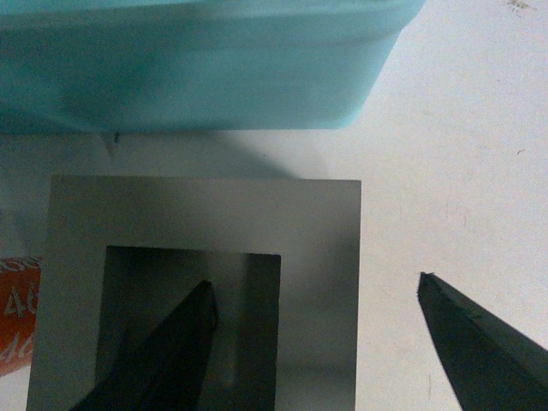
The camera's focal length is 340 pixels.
Which one is deeper in the image, the spot at (521, 146) or the spot at (93, 221)?
the spot at (521, 146)
Which has more distance from the camera: the spot at (253, 149) or the spot at (251, 352)?
the spot at (253, 149)
Which is farther from the spot the photo was taken from, the spot at (307, 90) or the spot at (230, 34)?
the spot at (307, 90)
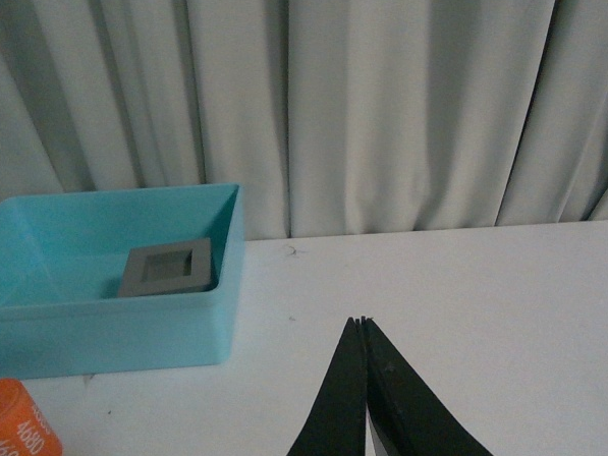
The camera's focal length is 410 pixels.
Which one is deeper in the image, the spot at (478, 366) or the spot at (575, 140)?
the spot at (575, 140)
Which has more distance from the camera: the spot at (557, 185) or the spot at (211, 356)?
the spot at (557, 185)
Which is farther from the spot the photo was taken from, the spot at (128, 423) or the spot at (55, 174)?
the spot at (55, 174)
